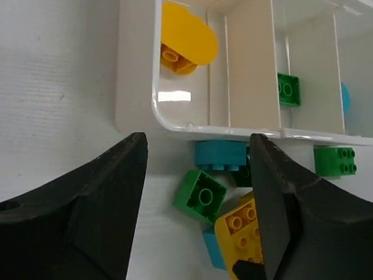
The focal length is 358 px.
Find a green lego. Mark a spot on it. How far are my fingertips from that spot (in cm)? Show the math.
Where the fingertips would meet: pixel (202, 140), depth ~ 14.9 cm
Green lego: pixel (288, 87), depth ~ 36.9 cm
Forward = object depth - fingertip depth = 36.9 - 14.9 = 22.0 cm
Right of the fingertips ~ 8.0 cm
Down from the fingertips ~ -3.0 cm
Straight-line distance = sqrt(forward**2 + right**2 + down**2) = sqrt(22.0**2 + 8.0**2 + (-3.0)**2) = 23.6 cm
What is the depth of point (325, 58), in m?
0.351
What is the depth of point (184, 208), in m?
0.273
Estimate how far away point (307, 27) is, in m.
0.373
